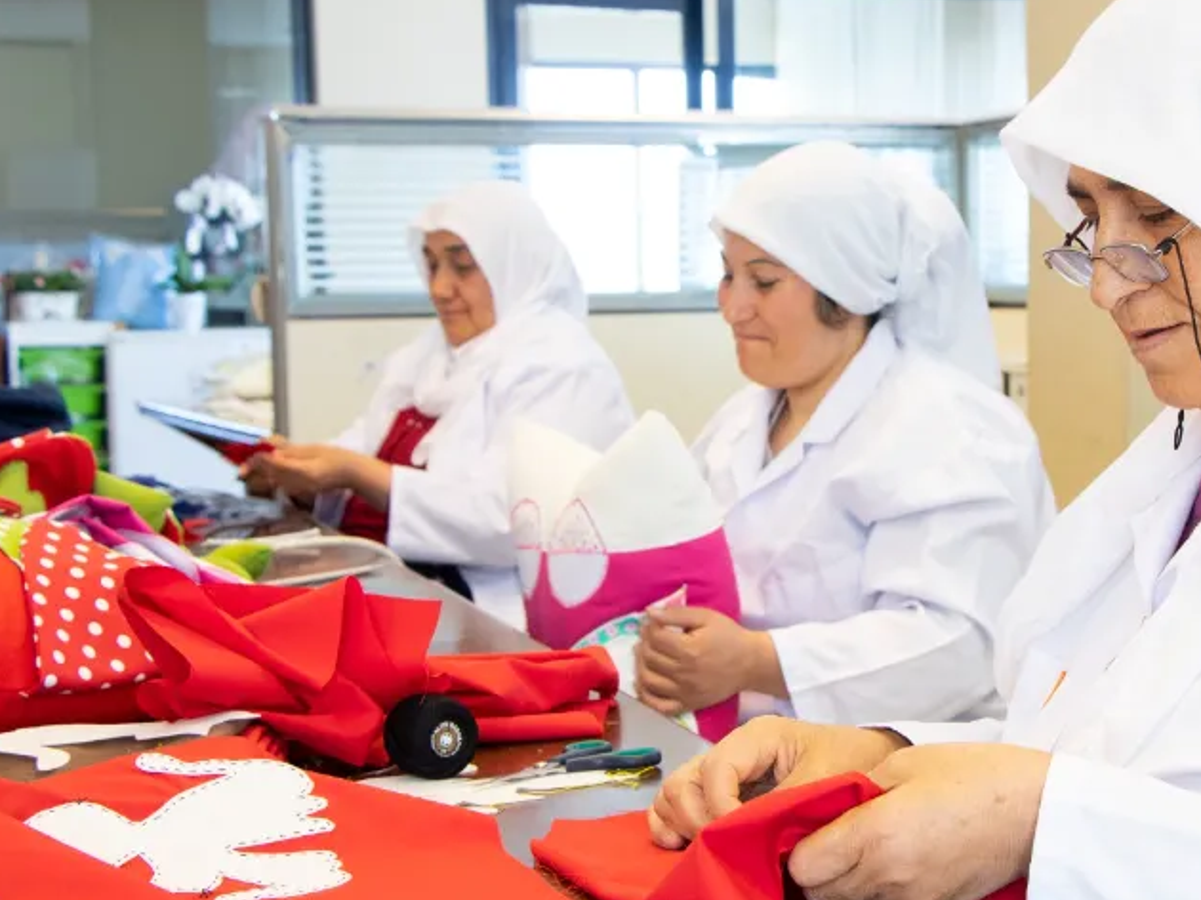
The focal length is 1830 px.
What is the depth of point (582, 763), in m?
1.421
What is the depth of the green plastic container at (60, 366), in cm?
730.9
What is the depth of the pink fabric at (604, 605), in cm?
224.6
